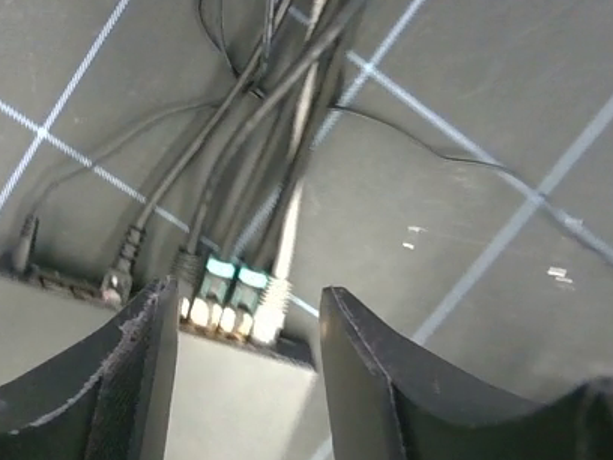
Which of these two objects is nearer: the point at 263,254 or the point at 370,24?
the point at 370,24

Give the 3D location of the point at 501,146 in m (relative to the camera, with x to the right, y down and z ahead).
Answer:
(0.091, -0.039, 0.284)

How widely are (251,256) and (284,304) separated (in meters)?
0.028

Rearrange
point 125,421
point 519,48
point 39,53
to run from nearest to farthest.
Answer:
point 125,421 → point 39,53 → point 519,48

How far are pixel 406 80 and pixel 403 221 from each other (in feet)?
0.217

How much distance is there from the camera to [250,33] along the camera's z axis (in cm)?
25.7

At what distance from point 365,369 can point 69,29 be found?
0.727 feet

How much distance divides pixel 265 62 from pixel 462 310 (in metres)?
0.157

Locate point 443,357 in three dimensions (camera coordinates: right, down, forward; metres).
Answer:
(0.070, 0.066, 0.311)

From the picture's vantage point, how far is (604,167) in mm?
292

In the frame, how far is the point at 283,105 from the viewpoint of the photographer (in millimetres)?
267

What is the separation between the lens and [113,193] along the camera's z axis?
0.883 ft

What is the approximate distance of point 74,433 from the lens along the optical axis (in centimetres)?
6.4

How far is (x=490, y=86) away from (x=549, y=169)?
0.050 m

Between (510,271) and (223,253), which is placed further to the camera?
(510,271)

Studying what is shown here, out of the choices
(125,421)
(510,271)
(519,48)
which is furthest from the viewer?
(510,271)

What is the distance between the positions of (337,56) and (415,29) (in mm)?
36

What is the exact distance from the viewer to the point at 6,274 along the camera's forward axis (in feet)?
0.871

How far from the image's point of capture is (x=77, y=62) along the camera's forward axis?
9.91 inches

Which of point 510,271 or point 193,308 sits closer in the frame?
point 193,308

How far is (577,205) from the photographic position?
0.296m

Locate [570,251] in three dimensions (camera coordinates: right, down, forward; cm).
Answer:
(13.0, 1.1, 30.2)

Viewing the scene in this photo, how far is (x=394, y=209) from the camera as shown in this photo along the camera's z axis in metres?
0.286
